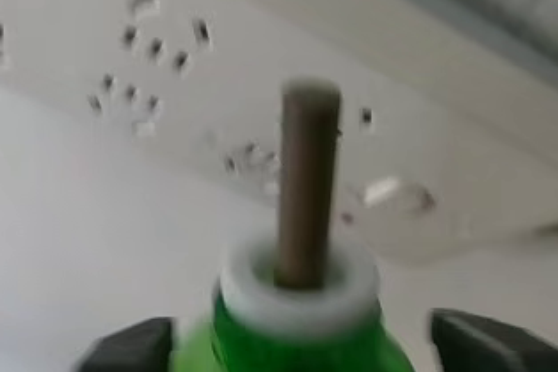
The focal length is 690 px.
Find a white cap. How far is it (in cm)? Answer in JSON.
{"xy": [306, 317], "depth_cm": 8.6}
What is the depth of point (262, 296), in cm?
8.8
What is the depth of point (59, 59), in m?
0.179
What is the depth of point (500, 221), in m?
0.192
